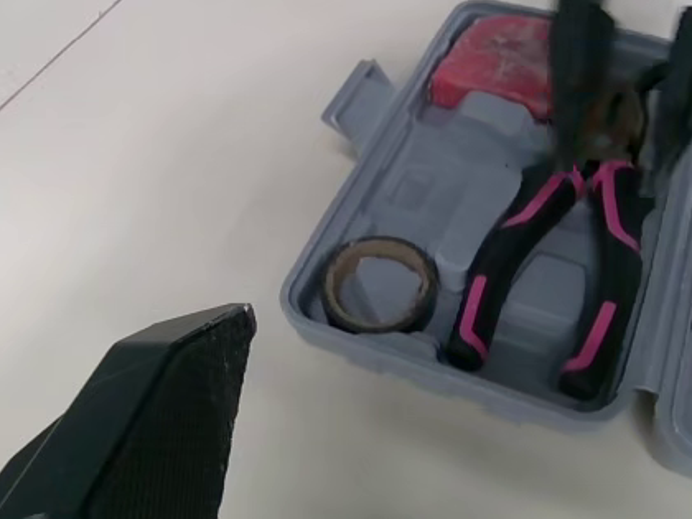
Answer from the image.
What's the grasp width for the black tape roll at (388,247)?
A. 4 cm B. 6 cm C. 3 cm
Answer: A
